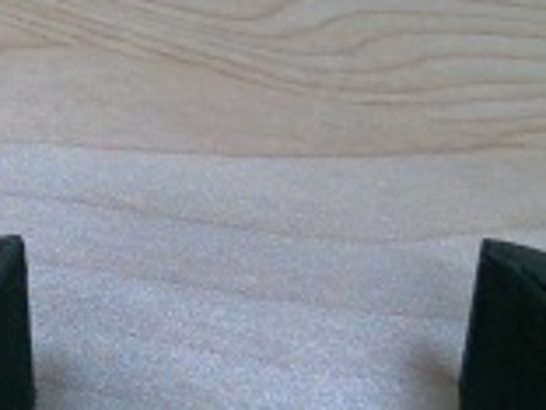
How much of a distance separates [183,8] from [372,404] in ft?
0.267

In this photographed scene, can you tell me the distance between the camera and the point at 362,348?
0.362 feet

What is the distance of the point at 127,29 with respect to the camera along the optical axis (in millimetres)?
141

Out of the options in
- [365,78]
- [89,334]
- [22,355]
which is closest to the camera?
[22,355]

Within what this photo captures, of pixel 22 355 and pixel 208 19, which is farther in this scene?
pixel 208 19

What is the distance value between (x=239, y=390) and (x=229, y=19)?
72mm

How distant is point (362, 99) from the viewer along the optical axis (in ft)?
0.448

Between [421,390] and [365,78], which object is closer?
[421,390]

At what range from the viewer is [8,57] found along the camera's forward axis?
0.135 metres

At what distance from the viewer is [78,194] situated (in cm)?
12.0

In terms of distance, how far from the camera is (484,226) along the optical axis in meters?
0.125

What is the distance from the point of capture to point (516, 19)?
0.152 meters

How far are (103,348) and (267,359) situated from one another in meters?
0.024

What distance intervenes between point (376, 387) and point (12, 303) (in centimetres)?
5.3

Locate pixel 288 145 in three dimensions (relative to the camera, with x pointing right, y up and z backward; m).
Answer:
(0.002, 0.010, -0.130)

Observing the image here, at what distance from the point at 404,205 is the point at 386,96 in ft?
0.074

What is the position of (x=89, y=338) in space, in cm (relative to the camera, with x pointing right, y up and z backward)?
(-2.7, -1.9, -10.7)

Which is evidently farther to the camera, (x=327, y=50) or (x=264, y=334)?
(x=327, y=50)

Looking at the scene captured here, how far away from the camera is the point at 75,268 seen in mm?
113

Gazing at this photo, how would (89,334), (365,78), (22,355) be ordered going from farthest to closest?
(365,78) > (89,334) > (22,355)

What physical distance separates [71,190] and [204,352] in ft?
0.115

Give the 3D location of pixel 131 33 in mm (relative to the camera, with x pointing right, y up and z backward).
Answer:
(-26, 31, -141)

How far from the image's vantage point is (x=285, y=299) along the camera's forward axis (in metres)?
0.113
